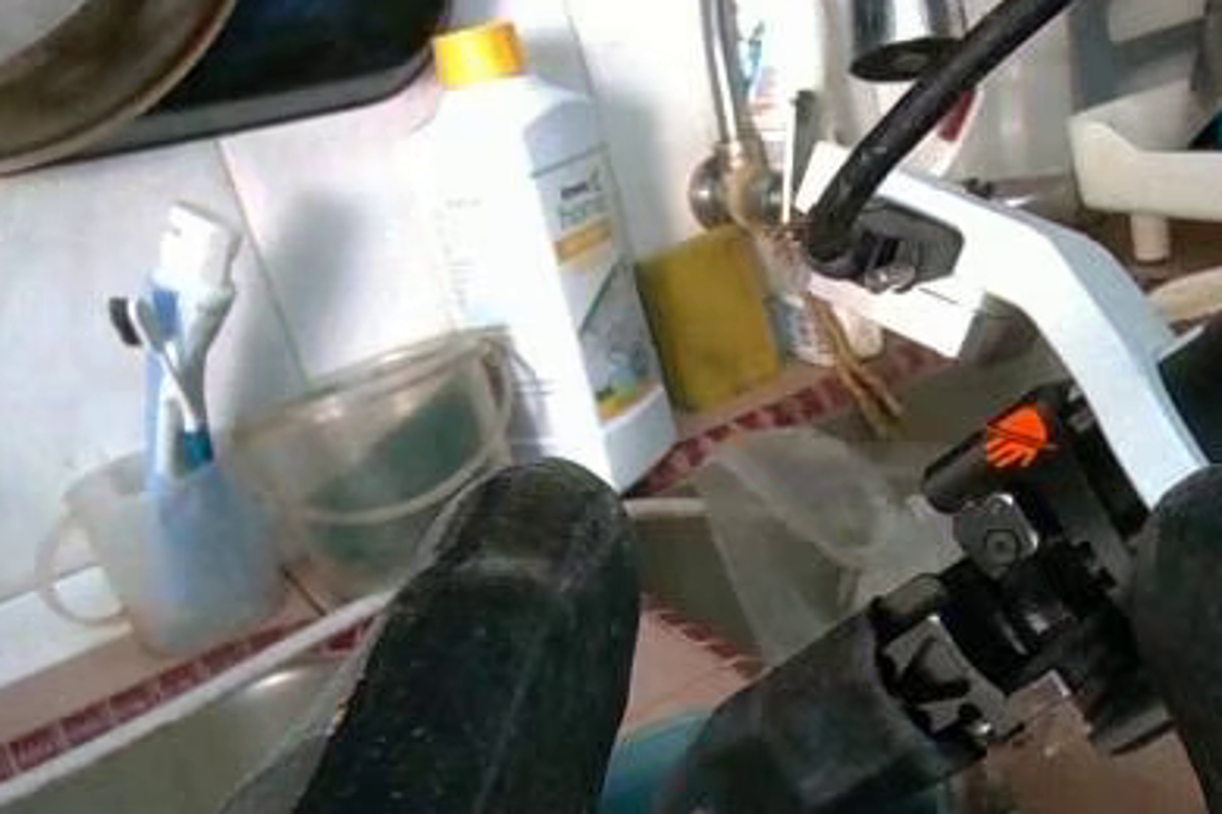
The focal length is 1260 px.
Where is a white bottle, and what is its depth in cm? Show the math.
Position in the image: (518, 192)
Opposite edges: (446, 282), (625, 238)
Size in pixels = √((625 - 446)² + (282 - 238)²) = 184 px
Actual size ≈ 8.8 cm
Distance from the camera = focal length × actual size / size in pixels = 1260 × 8.8 / 184 = 60.3 cm
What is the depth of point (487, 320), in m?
0.597
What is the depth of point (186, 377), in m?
0.516
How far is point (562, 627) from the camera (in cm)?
7.8
